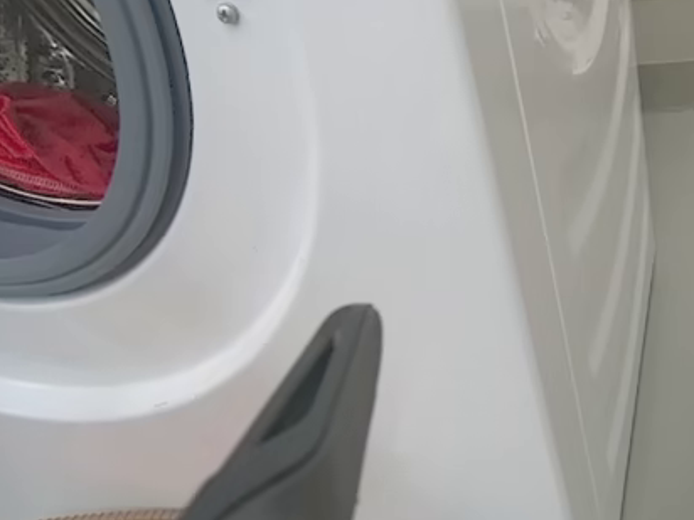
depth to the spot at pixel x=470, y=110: 294 millimeters.
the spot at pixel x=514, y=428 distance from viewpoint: 393 millimeters.
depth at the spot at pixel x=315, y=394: 92 millimeters.
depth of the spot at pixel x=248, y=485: 79 millimeters.
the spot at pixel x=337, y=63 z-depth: 303 millimeters.
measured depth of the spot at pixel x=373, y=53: 294 millimeters.
